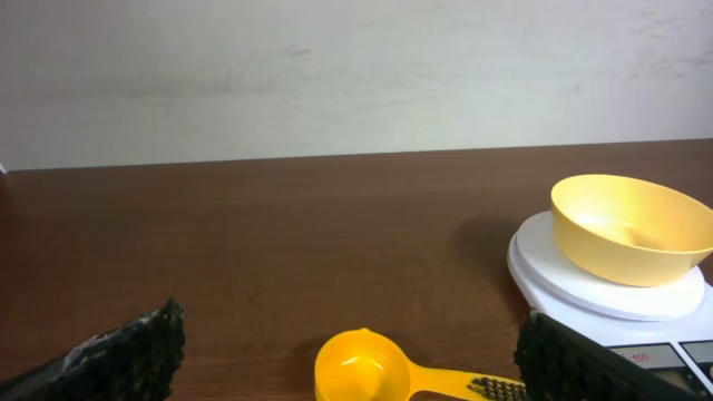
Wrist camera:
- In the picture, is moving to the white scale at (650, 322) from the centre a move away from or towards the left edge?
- Away from
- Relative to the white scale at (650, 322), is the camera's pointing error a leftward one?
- Yes
